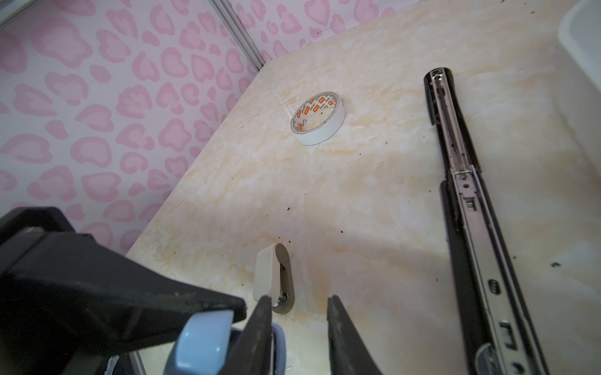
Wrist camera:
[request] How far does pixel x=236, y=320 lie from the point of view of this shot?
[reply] 3.6 inches
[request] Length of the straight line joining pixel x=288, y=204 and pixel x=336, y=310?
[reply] 8.7 inches
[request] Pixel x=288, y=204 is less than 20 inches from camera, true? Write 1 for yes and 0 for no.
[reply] 1
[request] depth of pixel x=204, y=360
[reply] 2.9 inches
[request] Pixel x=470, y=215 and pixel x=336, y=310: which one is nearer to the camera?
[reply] pixel x=336, y=310
